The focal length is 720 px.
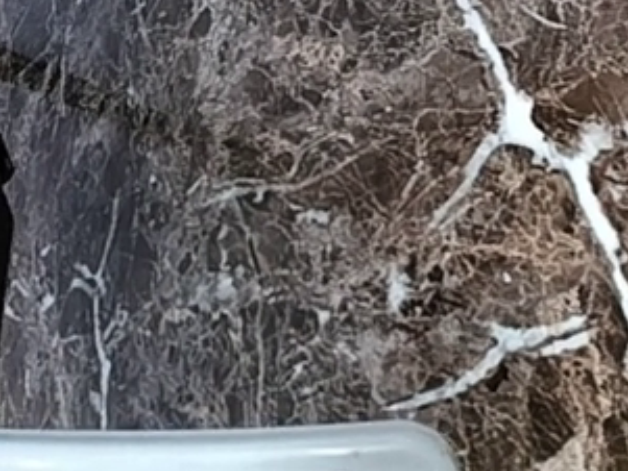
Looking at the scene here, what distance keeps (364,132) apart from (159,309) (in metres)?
0.121

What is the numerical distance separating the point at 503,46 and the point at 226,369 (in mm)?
158

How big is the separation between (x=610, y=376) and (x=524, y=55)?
0.341ft

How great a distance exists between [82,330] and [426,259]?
0.192 meters

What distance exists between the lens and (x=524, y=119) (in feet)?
0.717

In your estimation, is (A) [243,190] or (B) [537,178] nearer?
(B) [537,178]

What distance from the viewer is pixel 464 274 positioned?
221mm

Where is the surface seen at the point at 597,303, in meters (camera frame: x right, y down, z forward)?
(0.080, 0.019, 0.192)

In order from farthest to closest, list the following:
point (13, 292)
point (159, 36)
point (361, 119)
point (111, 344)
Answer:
point (13, 292), point (159, 36), point (111, 344), point (361, 119)

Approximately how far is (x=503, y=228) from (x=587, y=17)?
0.072 metres

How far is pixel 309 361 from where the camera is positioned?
251 mm

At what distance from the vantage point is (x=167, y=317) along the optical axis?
30.4cm

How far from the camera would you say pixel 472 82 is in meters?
0.233

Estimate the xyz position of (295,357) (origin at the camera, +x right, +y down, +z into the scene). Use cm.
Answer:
(-0.6, 4.4, 25.6)

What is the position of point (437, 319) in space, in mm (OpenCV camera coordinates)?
(39, 26, 223)

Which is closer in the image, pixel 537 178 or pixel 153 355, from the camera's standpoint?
pixel 537 178

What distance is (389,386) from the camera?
9.02 inches

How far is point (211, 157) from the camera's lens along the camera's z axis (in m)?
0.308

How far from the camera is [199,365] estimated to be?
0.285 metres

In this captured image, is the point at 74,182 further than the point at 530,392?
Yes

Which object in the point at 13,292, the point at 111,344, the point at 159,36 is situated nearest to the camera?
the point at 111,344

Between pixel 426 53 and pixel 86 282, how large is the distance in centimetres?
20.6

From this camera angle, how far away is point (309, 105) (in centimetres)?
27.8
